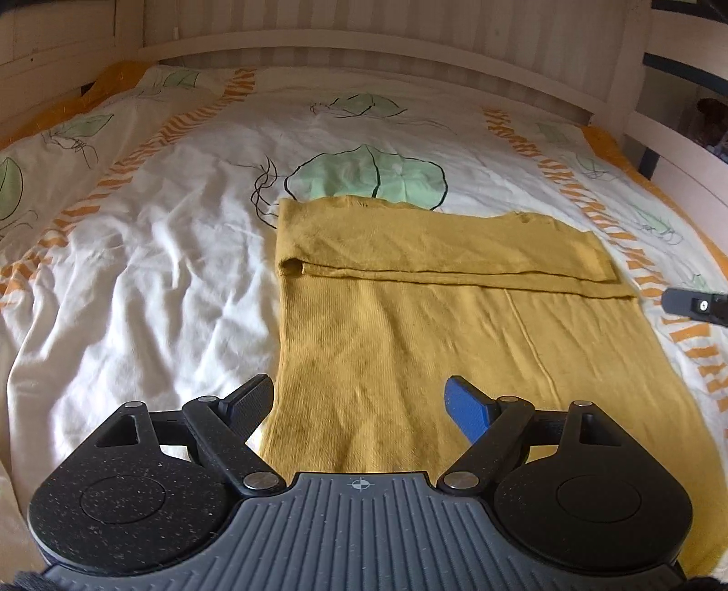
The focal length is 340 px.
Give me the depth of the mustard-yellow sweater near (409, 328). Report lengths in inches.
approx. 9.7 in
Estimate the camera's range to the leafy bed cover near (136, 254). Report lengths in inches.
approx. 10.8 in
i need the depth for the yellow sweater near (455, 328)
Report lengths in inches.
approx. 9.9 in
